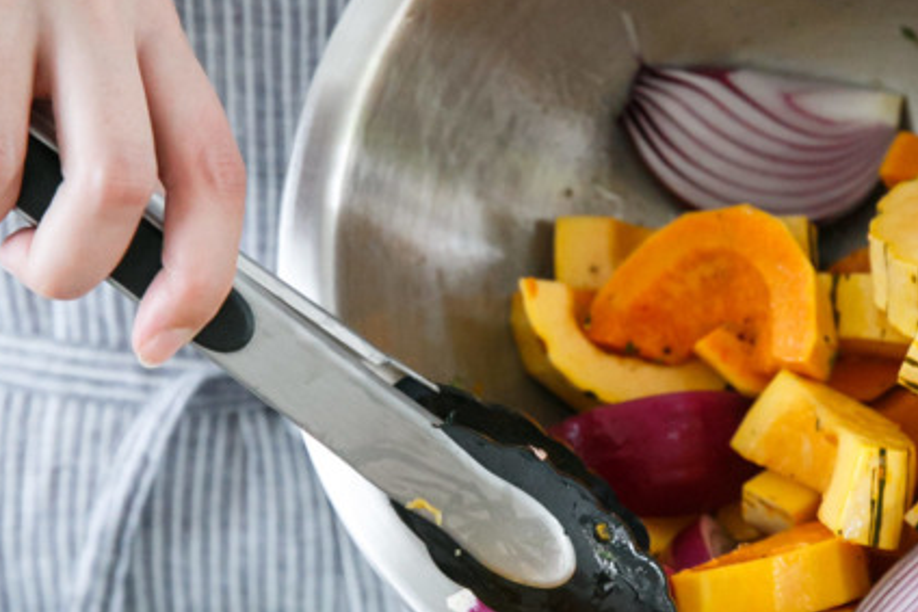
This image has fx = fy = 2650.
Estimate depth: the butternut squash chunk at (713, 290). No need to be exact.
81 centimeters
Estimate depth: the metal tongs. No need to be exact.
68 centimeters
Please tell me how long the butternut squash chunk at (713, 290) is. No need to be exact.
7 centimeters
